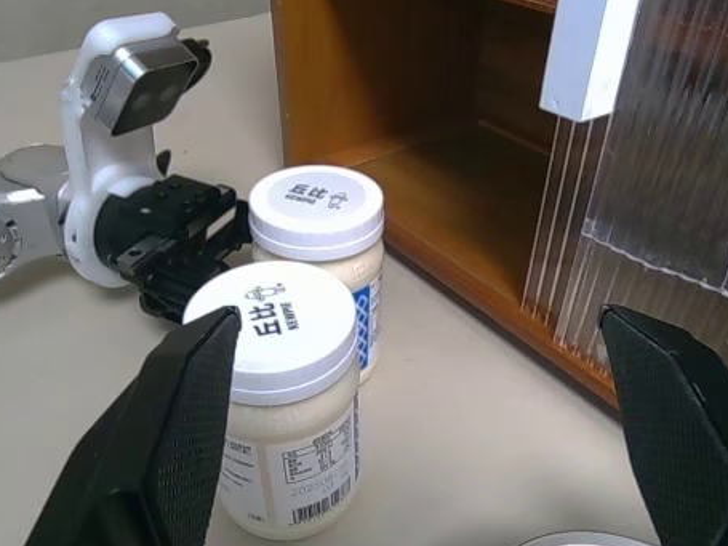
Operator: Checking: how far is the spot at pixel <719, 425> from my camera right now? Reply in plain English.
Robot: The depth of the spot at pixel <719, 425> is 73 mm.
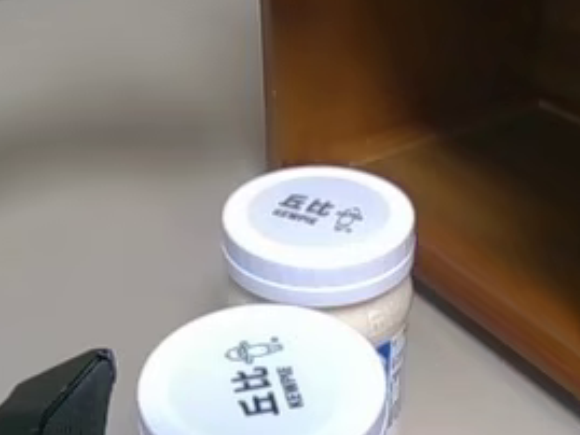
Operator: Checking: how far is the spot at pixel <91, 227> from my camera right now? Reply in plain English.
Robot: The depth of the spot at pixel <91, 227> is 416 mm.
